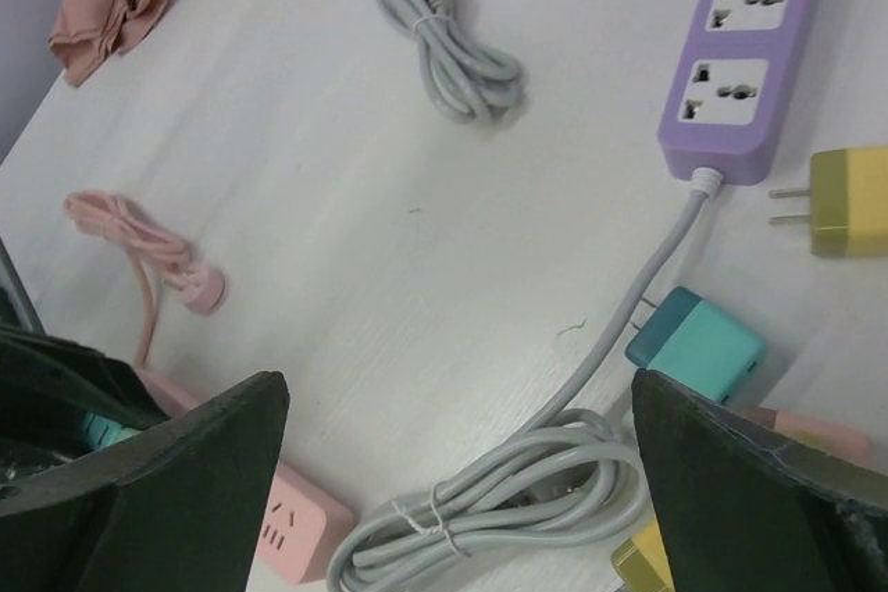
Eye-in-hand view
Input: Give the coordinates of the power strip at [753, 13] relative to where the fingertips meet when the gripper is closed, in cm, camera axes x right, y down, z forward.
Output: 13.9, -15.8, 13.1
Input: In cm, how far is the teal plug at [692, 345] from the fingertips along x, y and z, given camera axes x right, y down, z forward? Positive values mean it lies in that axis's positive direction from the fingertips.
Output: 10.0, -0.3, 10.6
